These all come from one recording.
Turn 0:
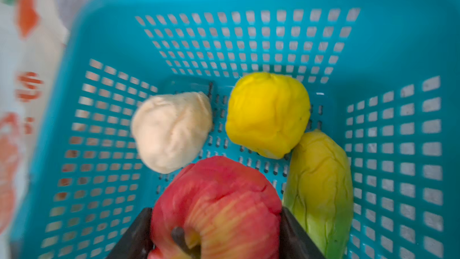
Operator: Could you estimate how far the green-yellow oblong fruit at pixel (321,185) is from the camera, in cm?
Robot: 13.9
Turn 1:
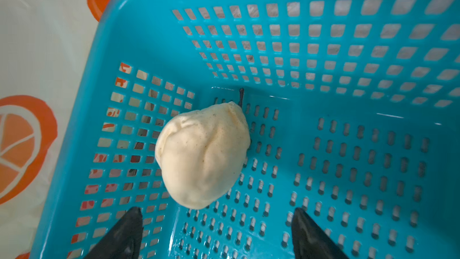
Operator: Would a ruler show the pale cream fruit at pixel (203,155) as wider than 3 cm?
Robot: Yes.
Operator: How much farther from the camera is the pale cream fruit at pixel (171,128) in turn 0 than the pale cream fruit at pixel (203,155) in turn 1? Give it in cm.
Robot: 3.8
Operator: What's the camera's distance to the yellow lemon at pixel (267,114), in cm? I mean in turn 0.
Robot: 14.6
